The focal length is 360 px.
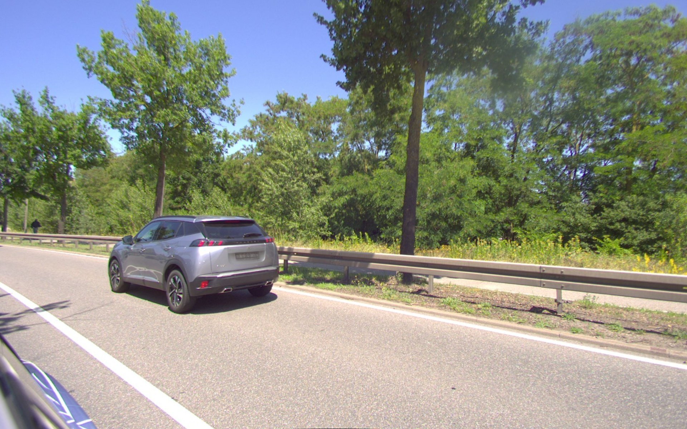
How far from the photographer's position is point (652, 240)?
1334cm

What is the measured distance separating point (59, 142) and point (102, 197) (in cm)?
3432

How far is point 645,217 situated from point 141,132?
2017 centimetres

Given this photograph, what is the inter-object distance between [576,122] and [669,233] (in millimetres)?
6873

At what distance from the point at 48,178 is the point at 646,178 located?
103 ft

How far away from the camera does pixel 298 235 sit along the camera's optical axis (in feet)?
17.4

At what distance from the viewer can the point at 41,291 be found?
7505mm

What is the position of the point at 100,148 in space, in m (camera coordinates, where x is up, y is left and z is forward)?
(4.19, 15.73, 23.58)

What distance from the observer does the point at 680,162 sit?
46.4 feet

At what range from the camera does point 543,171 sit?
16834mm

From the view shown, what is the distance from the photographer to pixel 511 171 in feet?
55.5

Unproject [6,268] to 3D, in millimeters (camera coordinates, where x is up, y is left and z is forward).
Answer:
(-1722, 10686, 11510)

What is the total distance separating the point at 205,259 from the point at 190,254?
463 millimetres

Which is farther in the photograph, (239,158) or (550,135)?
(239,158)

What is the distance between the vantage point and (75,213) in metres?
35.6

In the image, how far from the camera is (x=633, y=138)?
46.6 ft

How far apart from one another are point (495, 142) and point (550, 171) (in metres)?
2.94

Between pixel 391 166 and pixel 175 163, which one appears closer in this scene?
pixel 175 163

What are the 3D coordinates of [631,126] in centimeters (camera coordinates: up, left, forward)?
(405, -1398, 1704)

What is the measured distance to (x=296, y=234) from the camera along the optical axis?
5196 millimetres

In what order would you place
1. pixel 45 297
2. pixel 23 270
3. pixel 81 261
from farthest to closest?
pixel 81 261
pixel 23 270
pixel 45 297

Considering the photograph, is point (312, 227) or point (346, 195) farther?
point (346, 195)

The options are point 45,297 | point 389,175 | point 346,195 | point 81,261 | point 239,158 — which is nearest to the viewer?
point 45,297
